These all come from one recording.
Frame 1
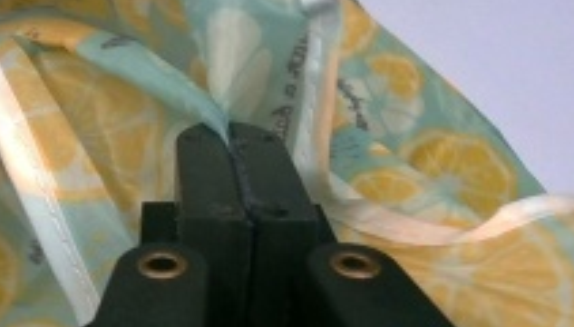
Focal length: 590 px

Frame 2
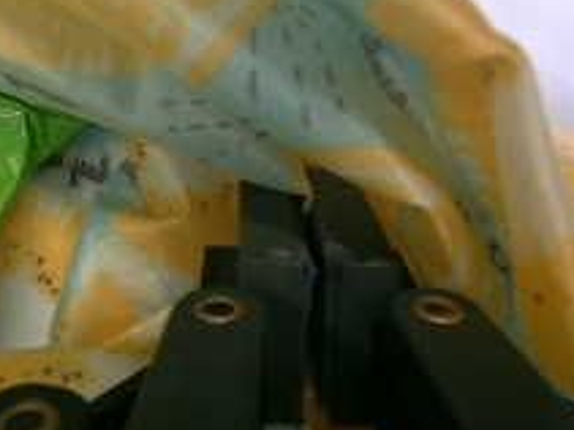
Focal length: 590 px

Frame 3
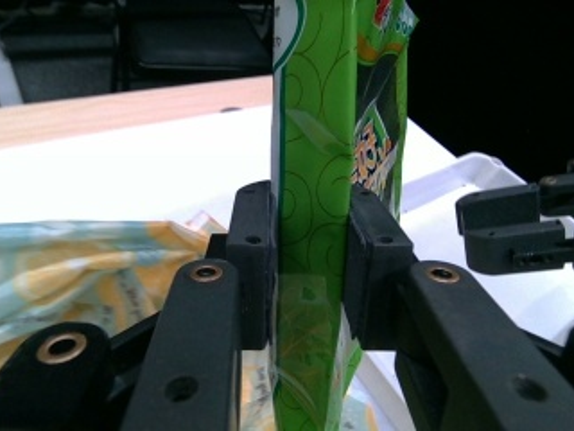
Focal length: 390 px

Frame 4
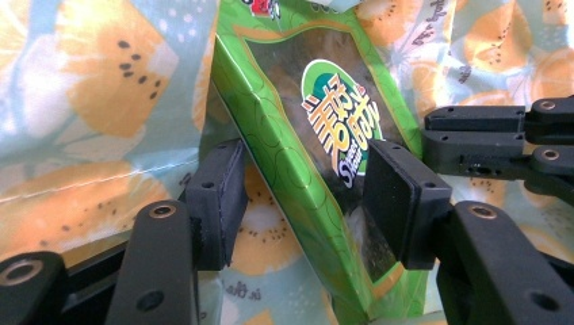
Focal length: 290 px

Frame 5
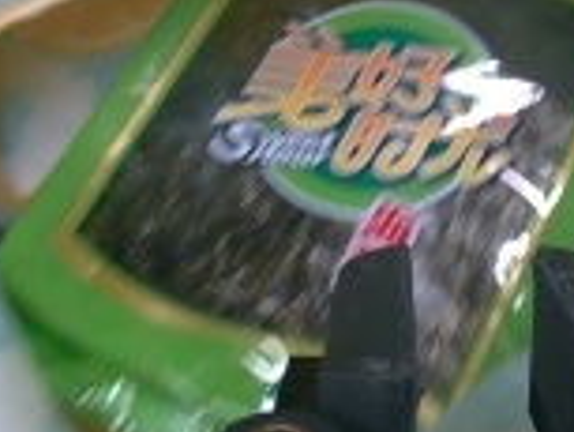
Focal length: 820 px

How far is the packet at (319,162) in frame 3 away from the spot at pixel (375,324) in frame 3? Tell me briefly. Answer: ~38mm
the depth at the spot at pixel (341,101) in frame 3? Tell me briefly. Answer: 87mm.
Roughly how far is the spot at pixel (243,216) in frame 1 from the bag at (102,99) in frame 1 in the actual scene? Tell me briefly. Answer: Close to 58mm.
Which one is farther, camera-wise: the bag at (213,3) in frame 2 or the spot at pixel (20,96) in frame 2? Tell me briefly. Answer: The spot at pixel (20,96) in frame 2, by depth.
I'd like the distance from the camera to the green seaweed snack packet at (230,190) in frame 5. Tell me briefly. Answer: Depth: 164mm.
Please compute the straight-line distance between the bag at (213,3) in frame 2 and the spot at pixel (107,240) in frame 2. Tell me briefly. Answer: Best guess: 40mm.
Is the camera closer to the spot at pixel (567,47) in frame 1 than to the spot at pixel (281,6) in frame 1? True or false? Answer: false
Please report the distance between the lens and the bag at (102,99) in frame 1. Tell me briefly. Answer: Close to 122mm.
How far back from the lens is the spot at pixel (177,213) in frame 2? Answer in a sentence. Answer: That's 88mm.
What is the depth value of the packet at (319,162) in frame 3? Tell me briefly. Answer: Depth: 90mm.
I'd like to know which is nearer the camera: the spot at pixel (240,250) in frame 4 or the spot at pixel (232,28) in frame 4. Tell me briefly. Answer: the spot at pixel (232,28) in frame 4
